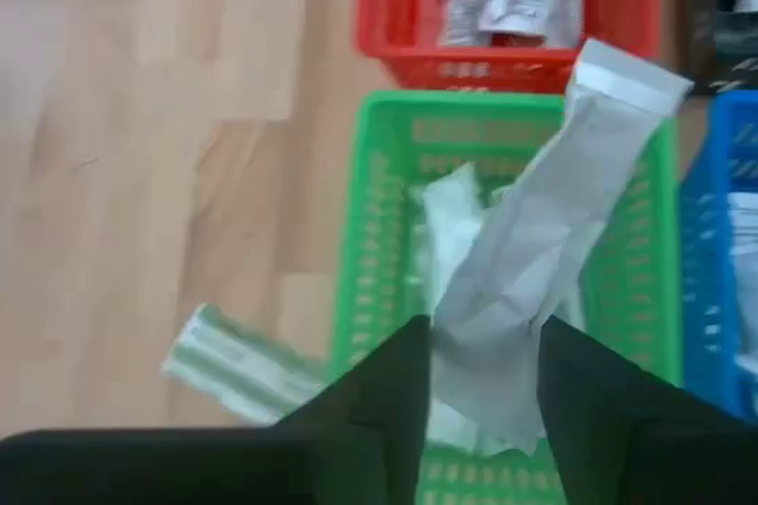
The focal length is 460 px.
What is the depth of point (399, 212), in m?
0.208
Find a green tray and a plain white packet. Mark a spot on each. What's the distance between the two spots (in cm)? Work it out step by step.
Green tray: at (428, 131), depth ≈ 18.4 cm
Plain white packet: at (520, 271), depth ≈ 10.4 cm
Difference across the image ≈ 5.9 cm
Depth difference = 18.4 − 10.4 = 8.0 cm
Distance = √(difference across the image² + depth difference²) = √(5.9² + 8.0²) = 9.9 cm
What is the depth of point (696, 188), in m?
0.178
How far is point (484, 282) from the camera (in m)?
0.105
